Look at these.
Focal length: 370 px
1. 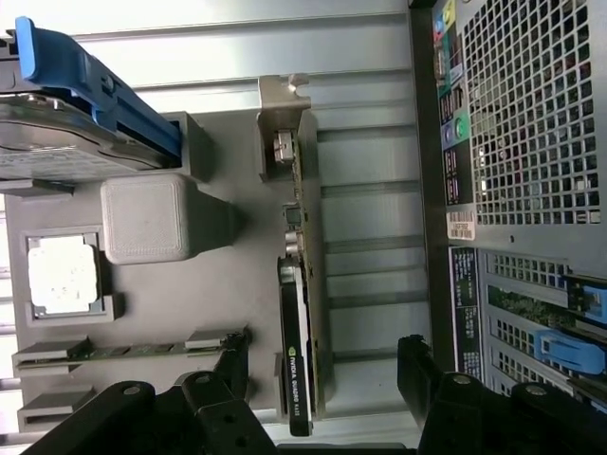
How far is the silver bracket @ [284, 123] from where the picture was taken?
Roughly 16.5 cm.

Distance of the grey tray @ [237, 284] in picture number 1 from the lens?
Roughly 26.1 cm from the viewpoint.

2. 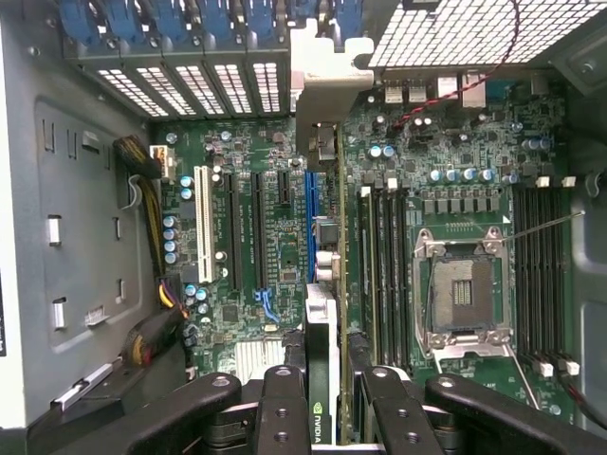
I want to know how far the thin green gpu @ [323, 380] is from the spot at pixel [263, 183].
Straight line: 18.2 cm.

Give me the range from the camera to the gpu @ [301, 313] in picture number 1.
I'd say 18.4 cm.

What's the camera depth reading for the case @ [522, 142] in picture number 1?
Around 16.3 cm.

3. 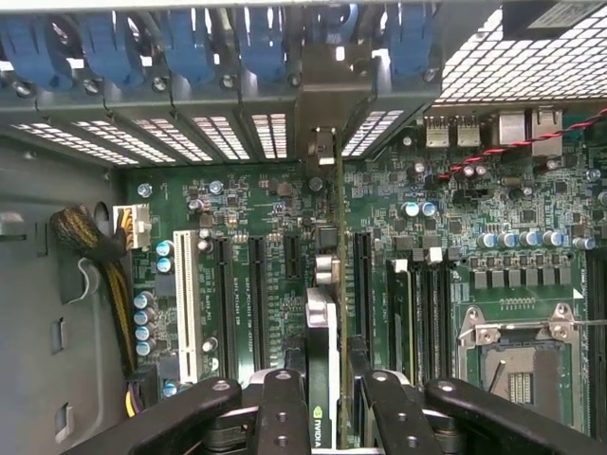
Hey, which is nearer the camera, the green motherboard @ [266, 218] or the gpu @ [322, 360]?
The gpu sits closer.

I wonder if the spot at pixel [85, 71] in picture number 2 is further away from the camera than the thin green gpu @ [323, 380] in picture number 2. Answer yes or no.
Yes.

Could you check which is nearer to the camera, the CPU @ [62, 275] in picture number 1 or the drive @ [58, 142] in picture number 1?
The drive is nearer the lens.

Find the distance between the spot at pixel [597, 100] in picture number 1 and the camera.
It's about 12.1 cm away.

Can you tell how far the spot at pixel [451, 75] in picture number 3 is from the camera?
Maybe 15.1 cm.

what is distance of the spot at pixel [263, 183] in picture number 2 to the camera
The spot at pixel [263, 183] in picture number 2 sits about 28.6 cm away.

